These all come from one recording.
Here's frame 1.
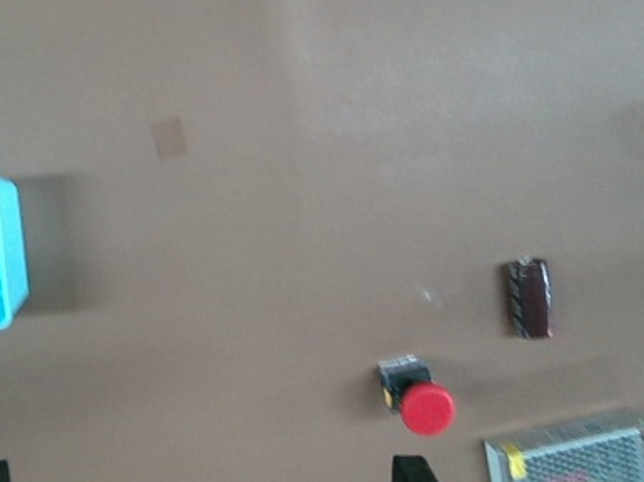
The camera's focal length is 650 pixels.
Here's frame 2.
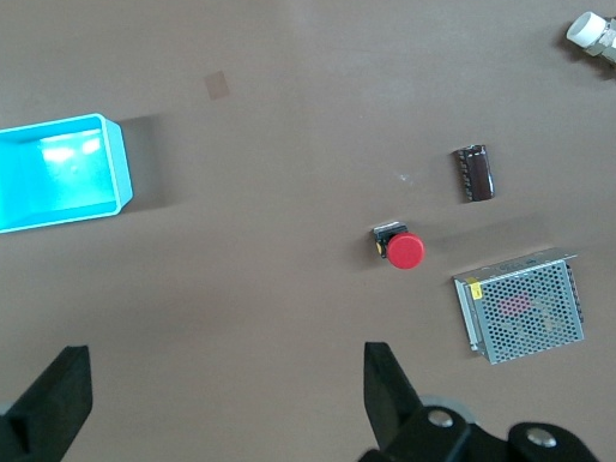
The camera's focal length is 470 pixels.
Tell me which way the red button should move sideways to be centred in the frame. left
